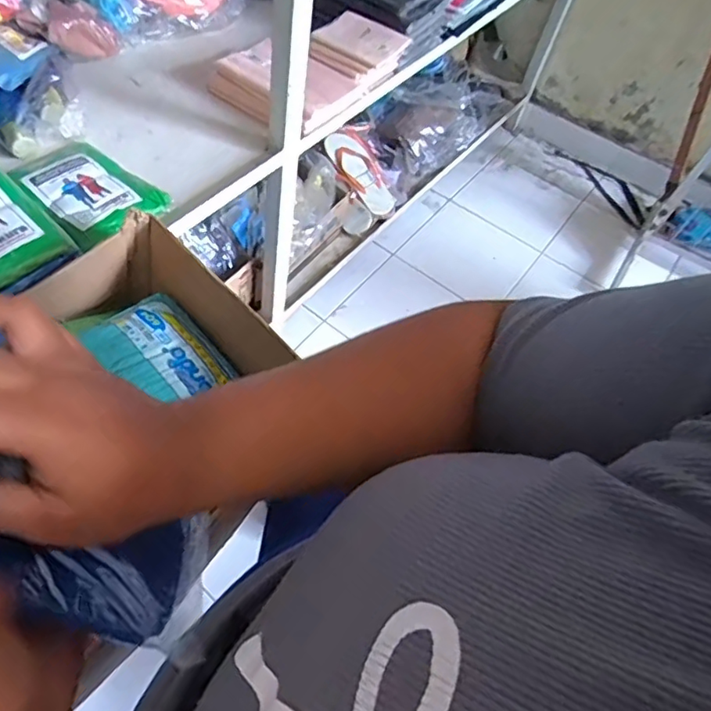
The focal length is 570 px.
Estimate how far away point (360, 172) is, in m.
1.433
